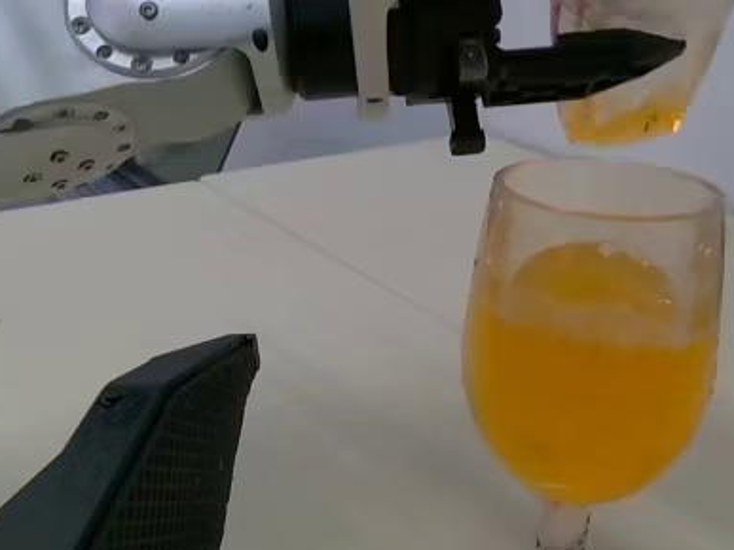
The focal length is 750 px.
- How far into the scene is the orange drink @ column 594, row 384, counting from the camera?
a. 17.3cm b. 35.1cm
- a.
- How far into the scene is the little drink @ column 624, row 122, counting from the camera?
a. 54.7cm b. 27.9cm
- b.
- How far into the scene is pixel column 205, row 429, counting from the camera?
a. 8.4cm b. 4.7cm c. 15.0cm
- a.
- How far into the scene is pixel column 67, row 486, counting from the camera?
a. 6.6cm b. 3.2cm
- a.
